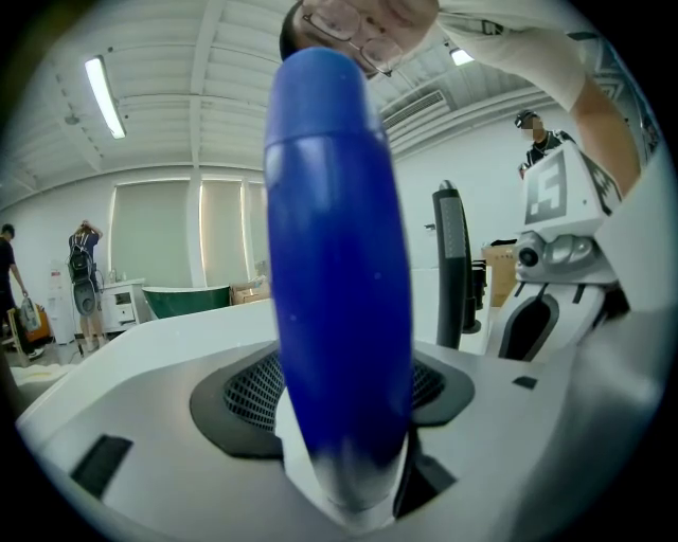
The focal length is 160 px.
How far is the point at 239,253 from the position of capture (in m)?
2.73

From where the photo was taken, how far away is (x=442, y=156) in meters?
2.13

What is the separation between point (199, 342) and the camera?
1.586ft

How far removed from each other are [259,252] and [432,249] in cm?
325.4

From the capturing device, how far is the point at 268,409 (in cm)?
8.4

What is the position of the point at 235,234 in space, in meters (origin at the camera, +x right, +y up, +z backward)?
(-1.922, 0.612, -2.689)

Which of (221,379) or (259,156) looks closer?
(221,379)

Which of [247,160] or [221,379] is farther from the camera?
[247,160]

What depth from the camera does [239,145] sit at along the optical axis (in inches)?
83.29

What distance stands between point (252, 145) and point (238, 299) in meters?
2.62

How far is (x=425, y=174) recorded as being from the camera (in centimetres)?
243.5

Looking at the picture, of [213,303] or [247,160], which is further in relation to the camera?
[247,160]

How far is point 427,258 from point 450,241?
294.9 centimetres

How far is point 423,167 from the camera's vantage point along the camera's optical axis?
7.983 feet

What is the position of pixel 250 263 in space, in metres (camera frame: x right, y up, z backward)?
(-1.650, 0.070, -2.811)

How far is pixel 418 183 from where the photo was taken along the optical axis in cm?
256.1

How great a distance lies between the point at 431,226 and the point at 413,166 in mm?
1207
